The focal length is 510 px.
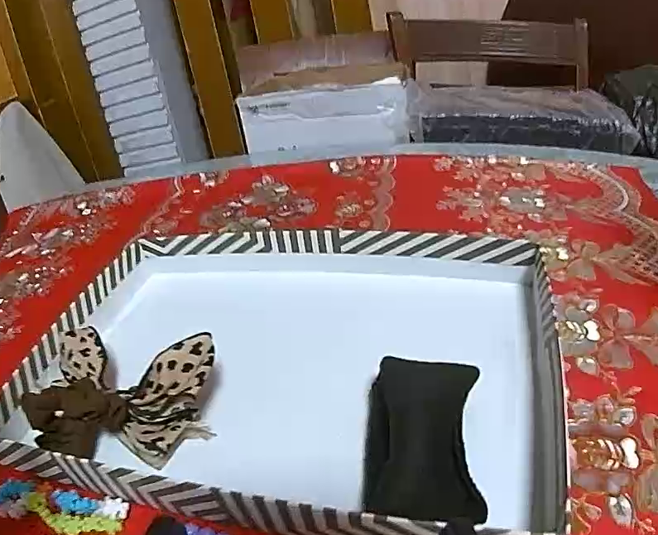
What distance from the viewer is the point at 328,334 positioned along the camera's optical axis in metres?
0.332

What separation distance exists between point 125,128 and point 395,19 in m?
0.743

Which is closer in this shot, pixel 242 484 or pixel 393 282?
pixel 242 484

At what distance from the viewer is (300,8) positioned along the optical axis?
3.684 ft

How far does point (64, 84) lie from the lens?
113.5cm

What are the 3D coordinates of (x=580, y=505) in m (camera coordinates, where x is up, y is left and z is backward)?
(-0.107, -0.124, -0.202)

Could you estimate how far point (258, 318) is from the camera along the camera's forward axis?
14.07 inches

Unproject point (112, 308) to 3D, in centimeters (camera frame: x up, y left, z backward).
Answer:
(-2.7, 17.6, -38.8)

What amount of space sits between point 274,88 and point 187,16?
430 mm

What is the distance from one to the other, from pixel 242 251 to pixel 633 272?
0.321 m

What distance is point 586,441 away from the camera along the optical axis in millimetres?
233

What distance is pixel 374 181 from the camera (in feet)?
1.857

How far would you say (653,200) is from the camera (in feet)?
1.557

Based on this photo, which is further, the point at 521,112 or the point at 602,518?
the point at 521,112

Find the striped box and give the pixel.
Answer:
[248, 492]

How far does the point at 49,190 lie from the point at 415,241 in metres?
1.100

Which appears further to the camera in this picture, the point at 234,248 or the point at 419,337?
the point at 234,248

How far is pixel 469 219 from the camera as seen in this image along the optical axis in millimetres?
462
